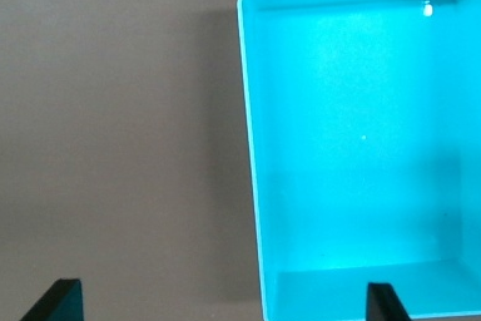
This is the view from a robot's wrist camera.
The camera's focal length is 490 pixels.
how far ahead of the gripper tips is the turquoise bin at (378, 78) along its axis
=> Roughly 368mm.
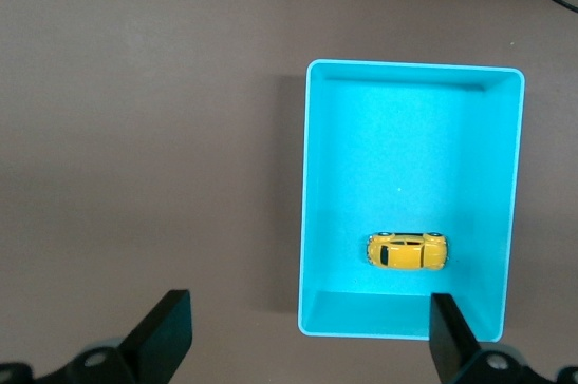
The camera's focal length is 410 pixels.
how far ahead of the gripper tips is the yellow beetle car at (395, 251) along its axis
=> Roughly 362mm.
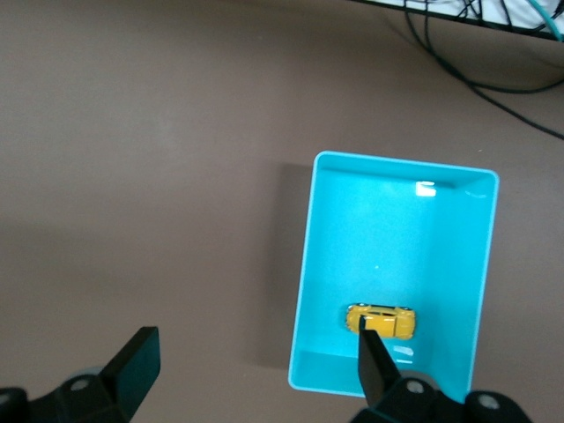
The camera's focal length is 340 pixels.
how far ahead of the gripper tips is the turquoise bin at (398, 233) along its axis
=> Roughly 373mm.
